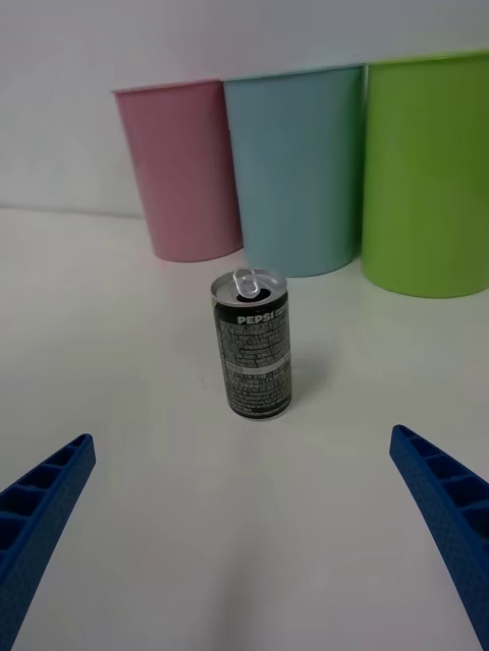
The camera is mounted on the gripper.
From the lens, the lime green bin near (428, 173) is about 36.7 centimeters away.
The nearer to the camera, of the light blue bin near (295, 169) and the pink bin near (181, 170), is the light blue bin.
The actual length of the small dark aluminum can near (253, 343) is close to 11.3 centimeters.
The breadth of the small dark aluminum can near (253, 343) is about 5.0 centimeters.
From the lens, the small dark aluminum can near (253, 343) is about 26.4 centimeters away.
